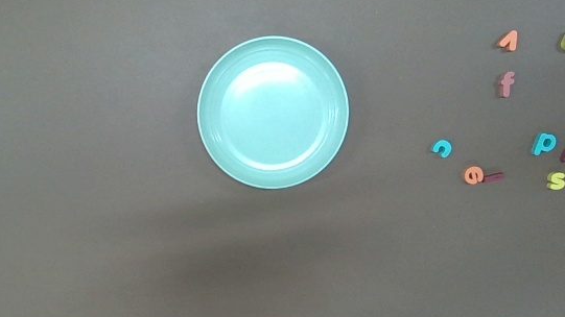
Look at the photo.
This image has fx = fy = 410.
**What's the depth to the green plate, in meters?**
Roughly 0.545 meters

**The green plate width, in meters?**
Roughly 0.199 meters

